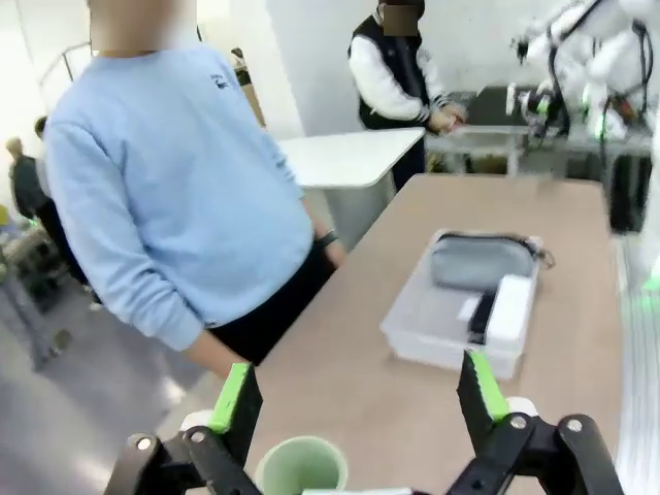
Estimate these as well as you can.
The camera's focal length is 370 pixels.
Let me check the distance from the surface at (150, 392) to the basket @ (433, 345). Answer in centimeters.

191.5

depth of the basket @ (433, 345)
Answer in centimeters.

52.1

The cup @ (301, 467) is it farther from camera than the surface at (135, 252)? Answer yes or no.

no

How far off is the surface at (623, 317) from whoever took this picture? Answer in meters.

0.621

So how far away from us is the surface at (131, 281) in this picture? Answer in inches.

19.1

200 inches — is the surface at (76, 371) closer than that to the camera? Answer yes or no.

yes

